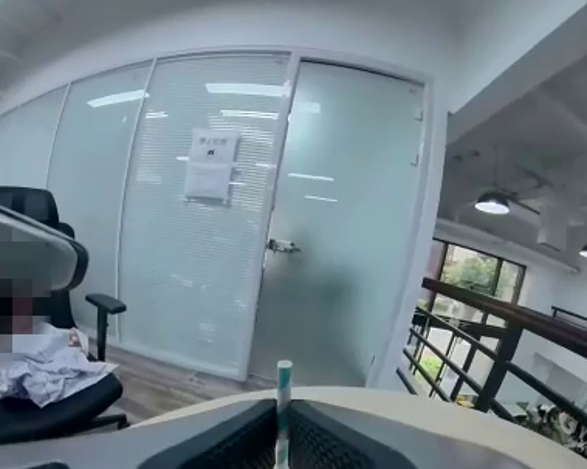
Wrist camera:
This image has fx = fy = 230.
- Estimate the distance between the camera and the spot at (195, 260).
- 5.1 feet
- Camera-to-spot at (257, 212) range?
- 5.0 feet
- Checking: how far is the spot at (82, 236) from my camera right now?
- 5.3 feet
- Along the viewing direction, how far away is the spot at (186, 352)?
- 5.0 feet
- Could you estimate how far the spot at (225, 342) is from the camera?
- 4.9 feet
- need distance the spot at (257, 212) to the spot at (185, 189)
- 1.8 feet
